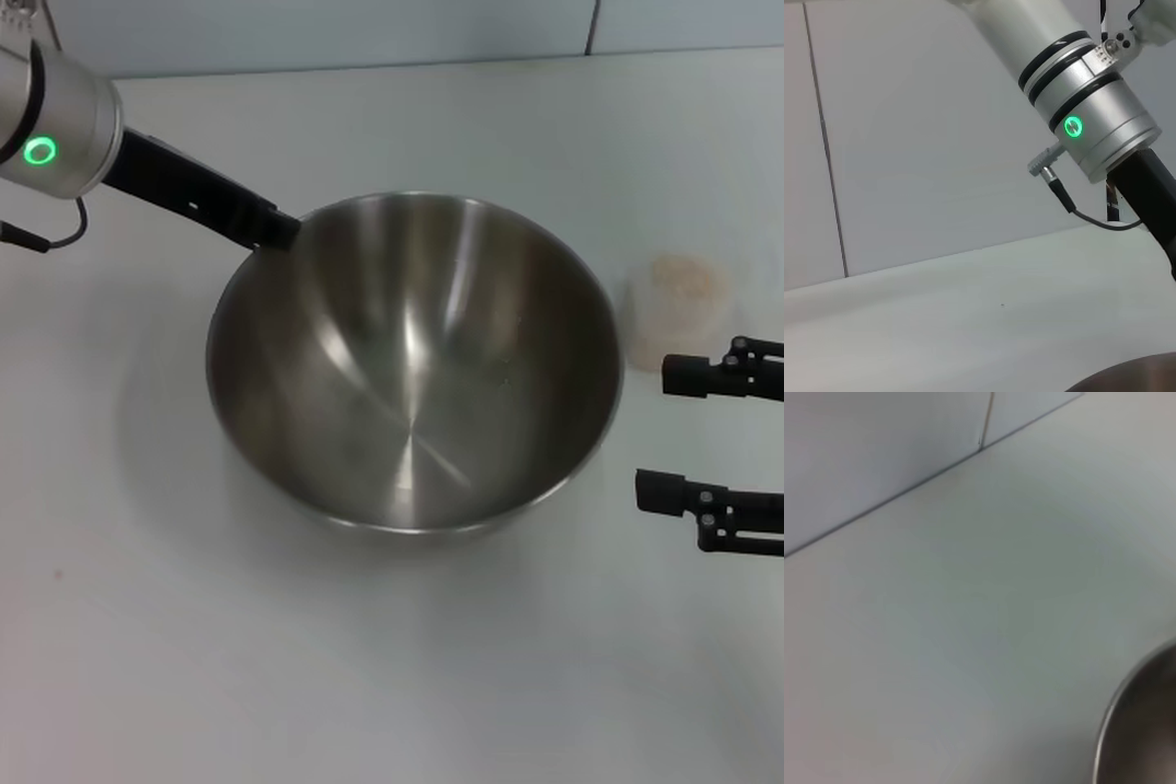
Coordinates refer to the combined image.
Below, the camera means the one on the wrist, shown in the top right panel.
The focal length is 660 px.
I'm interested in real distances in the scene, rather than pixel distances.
Euclidean the spot at x=924, y=279–the spot at x=1063, y=358:
0.28 m
depth order the spot at x=1051, y=364 vs the spot at x=1002, y=322 - farther:
The spot at x=1002, y=322
measured depth of the spot at x=1169, y=141:
0.86 m
camera-nearest of the spot at x=1010, y=161 and the spot at x=1063, y=358:
The spot at x=1063, y=358
camera range to the spot at x=924, y=279:
0.85 m
d(the spot at x=1010, y=161, the spot at x=1051, y=364):
0.40 m
